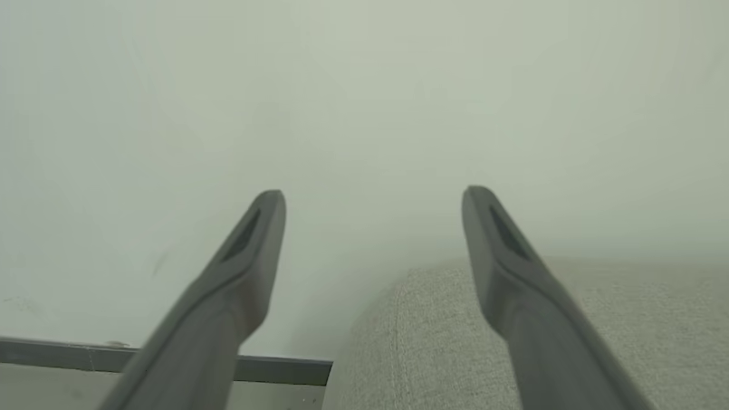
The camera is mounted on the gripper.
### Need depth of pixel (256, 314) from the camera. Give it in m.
Somewhere near 0.091 metres.

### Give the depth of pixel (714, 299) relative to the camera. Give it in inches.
12.0 inches, roughly.

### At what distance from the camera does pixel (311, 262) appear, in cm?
That's 49.1 centimetres.

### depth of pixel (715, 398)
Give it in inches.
Around 8.9 inches.

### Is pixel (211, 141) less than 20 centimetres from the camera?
no

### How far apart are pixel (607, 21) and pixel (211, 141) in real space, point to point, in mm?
It comes to 345 millimetres.

